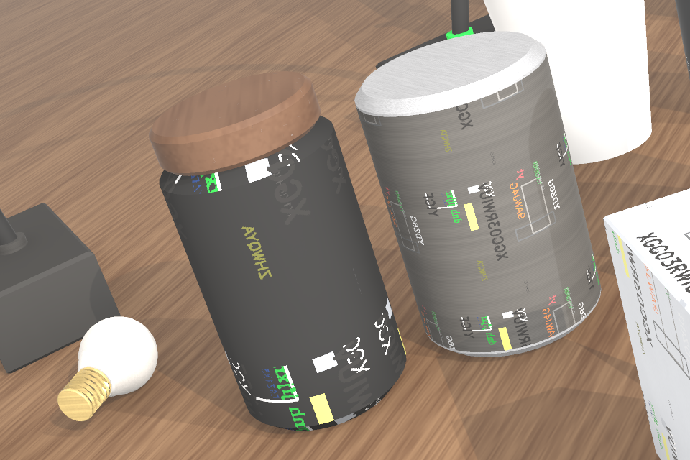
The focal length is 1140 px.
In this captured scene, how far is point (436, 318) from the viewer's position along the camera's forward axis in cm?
44.6

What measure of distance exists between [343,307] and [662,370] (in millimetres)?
131

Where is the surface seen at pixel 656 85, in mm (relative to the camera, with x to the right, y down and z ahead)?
(179, -83, 654)

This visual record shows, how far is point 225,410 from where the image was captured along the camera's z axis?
0.467m

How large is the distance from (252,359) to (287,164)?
0.256 ft

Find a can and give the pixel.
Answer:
(481,192)

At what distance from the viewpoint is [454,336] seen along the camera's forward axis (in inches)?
17.41

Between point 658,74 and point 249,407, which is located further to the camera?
point 658,74

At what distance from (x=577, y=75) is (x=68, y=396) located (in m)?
0.284

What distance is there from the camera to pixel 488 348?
437mm

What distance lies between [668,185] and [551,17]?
0.097m

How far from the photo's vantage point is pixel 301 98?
394 millimetres

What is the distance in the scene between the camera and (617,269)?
0.332 m

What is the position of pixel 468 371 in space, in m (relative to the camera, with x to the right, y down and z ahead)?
(0.048, 0.055, 0.439)

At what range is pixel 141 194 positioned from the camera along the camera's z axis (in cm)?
75.3

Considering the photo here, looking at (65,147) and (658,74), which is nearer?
(658,74)

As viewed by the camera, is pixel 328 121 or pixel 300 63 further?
pixel 300 63

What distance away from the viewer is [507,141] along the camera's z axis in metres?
0.403
